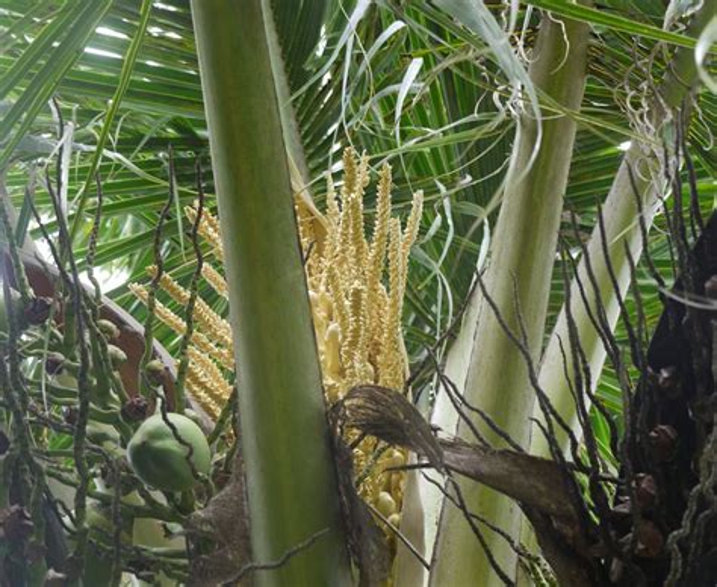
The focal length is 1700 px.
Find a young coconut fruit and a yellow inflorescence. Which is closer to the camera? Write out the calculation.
Young coconut fruit: at (168, 453), depth ≈ 205.5 cm
Yellow inflorescence: at (336, 312), depth ≈ 252.0 cm
Compare the depths: 205.5 < 252.0
Answer: young coconut fruit
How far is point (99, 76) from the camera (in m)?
3.13
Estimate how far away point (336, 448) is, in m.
2.22
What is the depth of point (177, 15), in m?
3.22
